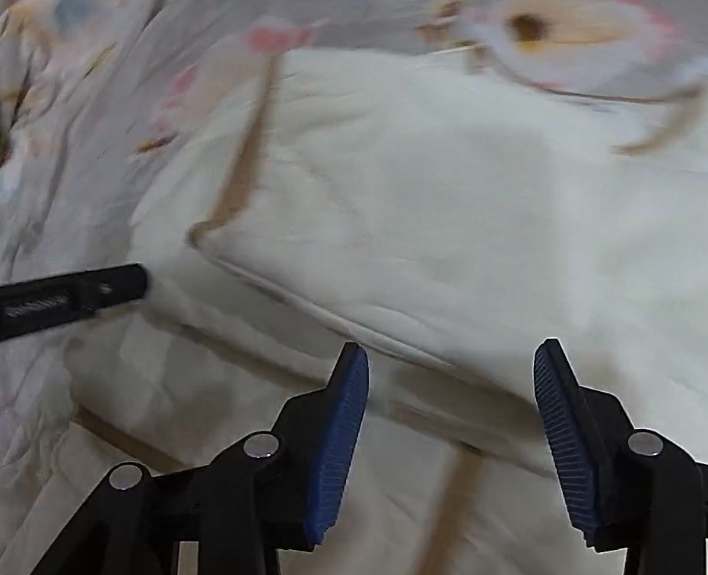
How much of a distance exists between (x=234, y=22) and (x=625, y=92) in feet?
1.386

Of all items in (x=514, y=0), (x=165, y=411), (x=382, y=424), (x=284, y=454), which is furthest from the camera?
(x=514, y=0)

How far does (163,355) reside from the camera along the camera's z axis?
0.249m

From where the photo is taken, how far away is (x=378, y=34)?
39.1 centimetres

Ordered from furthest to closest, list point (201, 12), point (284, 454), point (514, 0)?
point (201, 12) > point (514, 0) > point (284, 454)

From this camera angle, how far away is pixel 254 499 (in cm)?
7.0

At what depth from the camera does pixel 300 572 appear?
17.4 centimetres

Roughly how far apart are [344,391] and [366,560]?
0.370ft

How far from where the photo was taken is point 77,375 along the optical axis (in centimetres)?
26.1

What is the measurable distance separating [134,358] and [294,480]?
8.36 inches

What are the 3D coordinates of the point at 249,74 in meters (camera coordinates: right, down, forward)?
(-0.110, -0.203, 0.421)

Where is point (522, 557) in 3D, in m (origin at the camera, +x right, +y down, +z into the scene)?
(0.058, 0.106, 0.151)

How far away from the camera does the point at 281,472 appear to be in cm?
7.9

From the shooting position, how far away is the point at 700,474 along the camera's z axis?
0.190 ft

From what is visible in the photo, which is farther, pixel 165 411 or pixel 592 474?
pixel 165 411

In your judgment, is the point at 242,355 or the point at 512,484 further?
the point at 242,355

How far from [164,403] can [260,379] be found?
5.9cm

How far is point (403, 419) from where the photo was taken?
196 millimetres

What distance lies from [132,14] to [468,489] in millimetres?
723

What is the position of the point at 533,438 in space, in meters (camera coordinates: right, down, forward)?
(0.067, 0.061, 0.168)

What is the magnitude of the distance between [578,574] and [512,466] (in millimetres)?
53

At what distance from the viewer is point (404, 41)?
0.375 m

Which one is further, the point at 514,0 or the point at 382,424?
the point at 514,0
